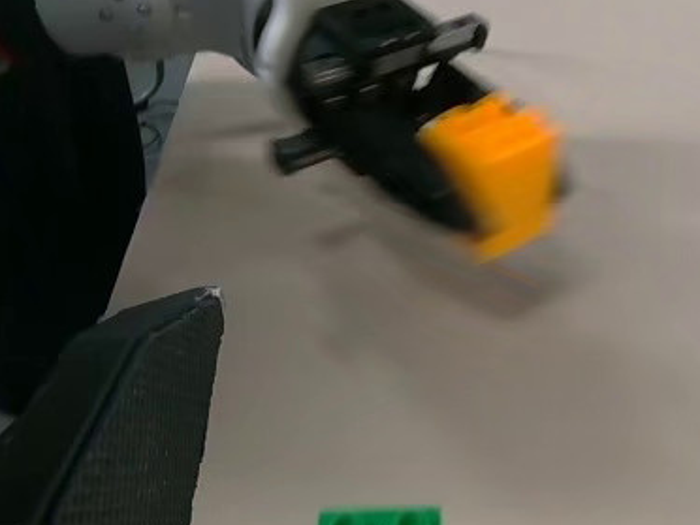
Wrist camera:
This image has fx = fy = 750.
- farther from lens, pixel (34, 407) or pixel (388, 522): pixel (388, 522)
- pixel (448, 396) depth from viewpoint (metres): 0.24
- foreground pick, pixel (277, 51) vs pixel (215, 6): pixel (277, 51)
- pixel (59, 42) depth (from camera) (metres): 0.33
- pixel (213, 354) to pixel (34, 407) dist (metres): 0.03
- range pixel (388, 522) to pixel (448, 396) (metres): 0.07
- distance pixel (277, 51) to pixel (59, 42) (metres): 0.12
